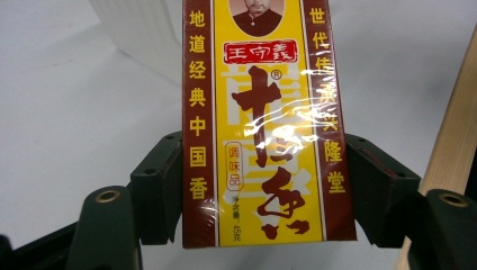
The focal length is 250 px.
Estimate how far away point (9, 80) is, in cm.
22.7
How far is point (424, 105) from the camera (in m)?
0.22
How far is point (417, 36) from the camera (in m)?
0.28
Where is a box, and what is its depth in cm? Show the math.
Position in the image: (267, 194)
Edges: (184, 123), (342, 122)
Size in the image = √((342 - 184)² + (123 - 122)²) = 158 px
Real size ≈ 5.3 cm
Distance = focal length · real size / size in the image = 250 · 5.3 / 158 = 8.4 cm
